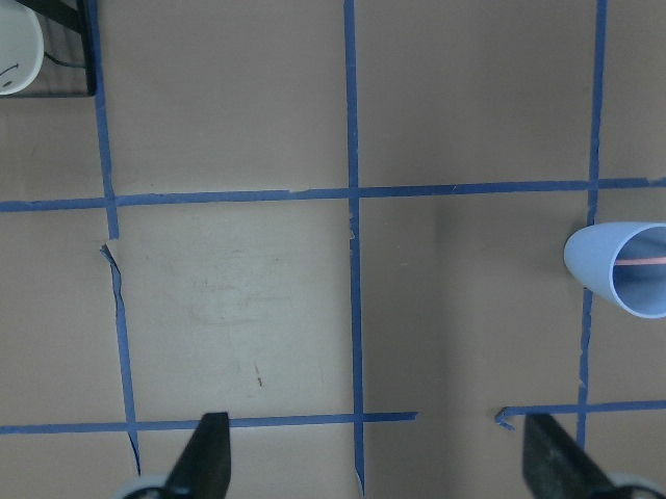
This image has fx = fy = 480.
Please identify which of the surface at x=418, y=398 and the surface at x=577, y=483 is nearest the camera. the surface at x=577, y=483
Distance of the cup at x=622, y=269 from the lens? 47.5 cm
What is the distance between the camera and the surface at x=424, y=100? 46.6 cm
Does the gap between the lens and the surface at x=350, y=247 exceed 28 cm? (Y/N) Y
How far is the surface at x=558, y=201 from where the picture was taken? 48.4 cm
Give me the range from the camera to the surface at x=373, y=356. 50.3 cm
How far is the surface at x=590, y=330 from where the picture was taken? 50.4 cm
